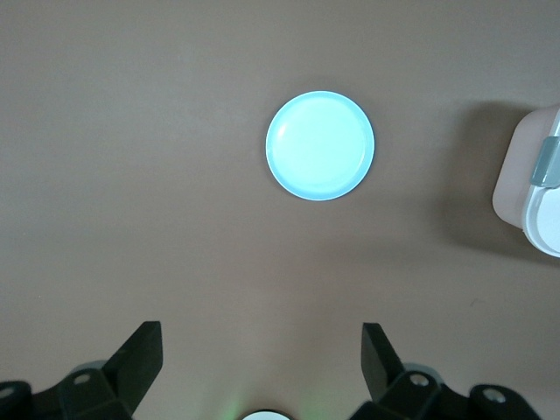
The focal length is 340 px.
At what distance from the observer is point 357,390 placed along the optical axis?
0.684m

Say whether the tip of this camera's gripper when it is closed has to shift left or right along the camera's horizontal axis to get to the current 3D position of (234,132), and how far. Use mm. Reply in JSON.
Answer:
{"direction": "left", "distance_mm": 75}

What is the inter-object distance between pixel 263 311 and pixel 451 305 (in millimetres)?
358

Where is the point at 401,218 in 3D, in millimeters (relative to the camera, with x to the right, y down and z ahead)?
(215, 8, 615)

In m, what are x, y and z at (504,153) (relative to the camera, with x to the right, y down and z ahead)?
(0.384, -0.104, 0.582)

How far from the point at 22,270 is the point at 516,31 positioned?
3.305 feet

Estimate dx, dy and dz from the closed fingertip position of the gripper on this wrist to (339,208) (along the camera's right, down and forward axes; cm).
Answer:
(11.4, -7.2, 45.5)

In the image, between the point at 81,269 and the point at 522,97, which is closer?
the point at 522,97

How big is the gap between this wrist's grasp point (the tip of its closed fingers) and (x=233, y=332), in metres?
0.551

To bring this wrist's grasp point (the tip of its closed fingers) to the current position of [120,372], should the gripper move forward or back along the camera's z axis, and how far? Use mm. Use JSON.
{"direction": "back", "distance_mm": 49}

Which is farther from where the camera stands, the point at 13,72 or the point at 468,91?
the point at 13,72

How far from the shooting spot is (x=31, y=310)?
2.289ft

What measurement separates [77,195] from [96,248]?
10.9 cm

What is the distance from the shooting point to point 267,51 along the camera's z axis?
578 mm

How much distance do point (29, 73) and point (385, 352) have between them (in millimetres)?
760

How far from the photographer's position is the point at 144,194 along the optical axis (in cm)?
63.8

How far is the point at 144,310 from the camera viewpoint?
2.237 feet

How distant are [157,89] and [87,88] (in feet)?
0.428

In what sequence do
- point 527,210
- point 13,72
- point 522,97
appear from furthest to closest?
point 13,72, point 522,97, point 527,210

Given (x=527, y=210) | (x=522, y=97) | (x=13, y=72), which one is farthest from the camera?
(x=13, y=72)

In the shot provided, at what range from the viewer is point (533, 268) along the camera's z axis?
2.020ft

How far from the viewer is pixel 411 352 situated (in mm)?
661

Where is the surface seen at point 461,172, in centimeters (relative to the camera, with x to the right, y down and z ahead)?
(31.4, -7.2, 59.3)

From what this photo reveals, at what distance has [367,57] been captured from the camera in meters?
0.569

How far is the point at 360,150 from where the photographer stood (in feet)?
1.932

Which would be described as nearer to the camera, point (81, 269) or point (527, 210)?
point (527, 210)

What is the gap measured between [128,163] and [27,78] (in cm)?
23.4
